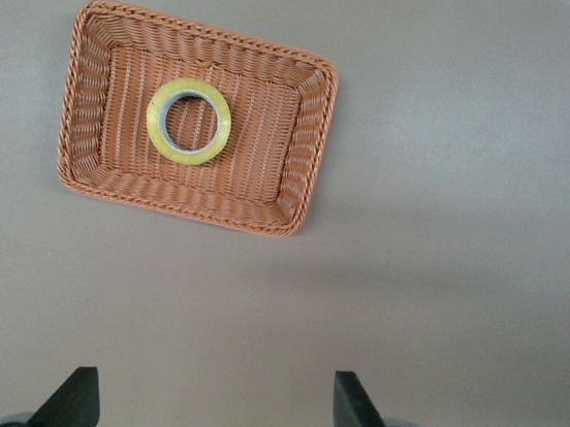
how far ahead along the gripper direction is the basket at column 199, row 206 Approximately 416 millimetres
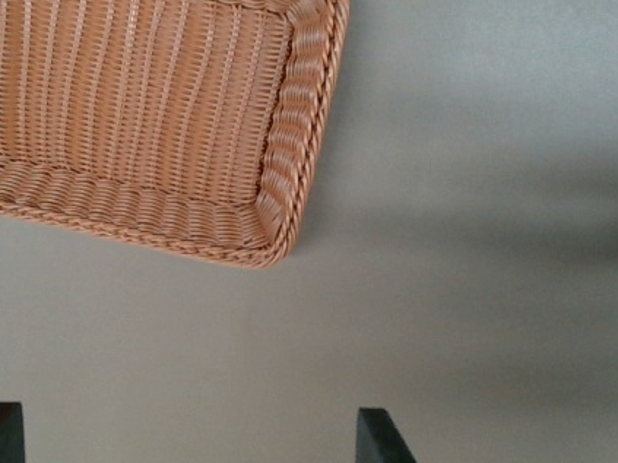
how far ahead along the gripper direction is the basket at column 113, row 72 Approximately 351 millimetres
